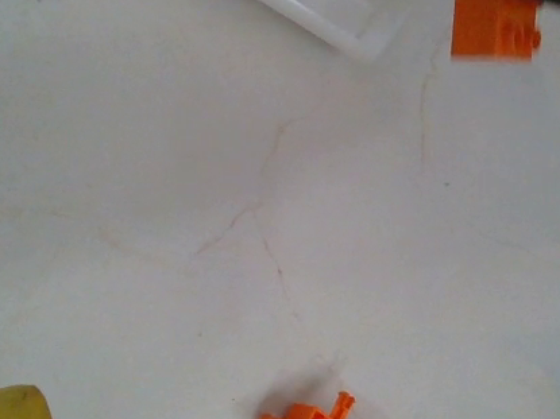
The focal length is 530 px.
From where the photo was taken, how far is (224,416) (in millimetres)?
239

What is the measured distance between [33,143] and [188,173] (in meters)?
0.067

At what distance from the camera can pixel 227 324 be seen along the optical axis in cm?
24.8

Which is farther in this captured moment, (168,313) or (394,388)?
(394,388)

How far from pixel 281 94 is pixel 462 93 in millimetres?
150

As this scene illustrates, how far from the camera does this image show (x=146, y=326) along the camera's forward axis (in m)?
0.230

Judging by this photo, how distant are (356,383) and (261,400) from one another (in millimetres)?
57

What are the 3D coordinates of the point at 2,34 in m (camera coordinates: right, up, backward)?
(-0.116, 0.073, -0.225)

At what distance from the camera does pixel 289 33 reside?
30.1 cm

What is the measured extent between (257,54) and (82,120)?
101 millimetres

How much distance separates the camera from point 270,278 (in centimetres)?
26.4

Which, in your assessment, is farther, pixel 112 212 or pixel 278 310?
pixel 278 310

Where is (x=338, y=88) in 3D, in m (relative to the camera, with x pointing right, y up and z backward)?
(0.034, 0.071, -0.311)

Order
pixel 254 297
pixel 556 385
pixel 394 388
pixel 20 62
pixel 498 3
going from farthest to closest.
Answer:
pixel 556 385
pixel 394 388
pixel 254 297
pixel 20 62
pixel 498 3

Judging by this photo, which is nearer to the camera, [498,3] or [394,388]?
[498,3]

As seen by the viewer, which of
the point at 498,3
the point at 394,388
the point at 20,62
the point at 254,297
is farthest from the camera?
the point at 394,388

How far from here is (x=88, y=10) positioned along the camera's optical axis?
0.246 m

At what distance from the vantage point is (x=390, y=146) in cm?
32.3

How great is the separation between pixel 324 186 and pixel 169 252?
96 millimetres

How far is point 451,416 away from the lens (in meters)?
0.304

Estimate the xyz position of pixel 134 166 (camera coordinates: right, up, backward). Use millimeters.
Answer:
(-65, 19, -242)

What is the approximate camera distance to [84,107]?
0.775 ft

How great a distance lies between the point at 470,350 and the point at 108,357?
216 mm
